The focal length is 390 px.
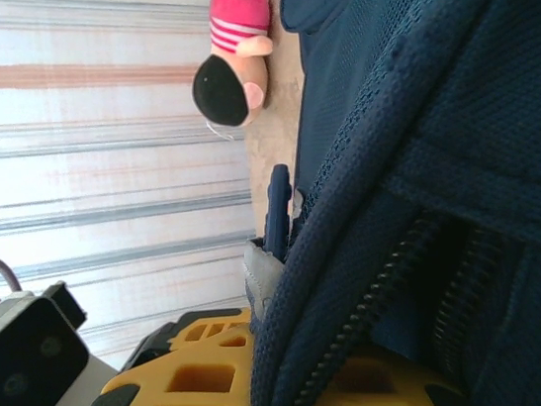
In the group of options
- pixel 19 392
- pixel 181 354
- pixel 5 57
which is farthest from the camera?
pixel 5 57

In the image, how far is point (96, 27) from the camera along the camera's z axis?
0.628 metres

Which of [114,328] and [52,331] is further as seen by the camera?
[114,328]

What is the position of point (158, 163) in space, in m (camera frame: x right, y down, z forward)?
(-0.190, -0.067, 0.666)

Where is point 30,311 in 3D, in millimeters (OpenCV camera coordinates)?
(-93, 42, 152)

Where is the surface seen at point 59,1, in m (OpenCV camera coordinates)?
(-0.331, -0.317, 0.610)

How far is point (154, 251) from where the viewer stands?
26.25 inches

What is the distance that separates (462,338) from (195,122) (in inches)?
26.13

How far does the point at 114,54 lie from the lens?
2.094ft

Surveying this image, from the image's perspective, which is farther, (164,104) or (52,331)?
(164,104)

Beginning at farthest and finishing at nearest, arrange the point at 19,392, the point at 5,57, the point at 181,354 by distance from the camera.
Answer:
the point at 5,57 > the point at 19,392 > the point at 181,354

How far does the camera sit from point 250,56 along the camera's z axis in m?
0.471

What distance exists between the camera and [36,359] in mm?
150

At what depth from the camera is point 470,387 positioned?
6.2 cm

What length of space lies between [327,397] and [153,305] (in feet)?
2.164

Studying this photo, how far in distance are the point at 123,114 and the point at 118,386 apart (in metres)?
0.645

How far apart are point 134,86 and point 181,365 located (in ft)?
2.155

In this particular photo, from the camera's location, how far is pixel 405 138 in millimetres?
50

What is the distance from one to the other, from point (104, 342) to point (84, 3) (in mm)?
550

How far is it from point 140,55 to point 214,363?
0.676 metres

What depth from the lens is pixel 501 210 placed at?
5.0cm

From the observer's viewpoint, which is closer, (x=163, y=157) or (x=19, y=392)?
(x=19, y=392)

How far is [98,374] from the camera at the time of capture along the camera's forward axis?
0.173m
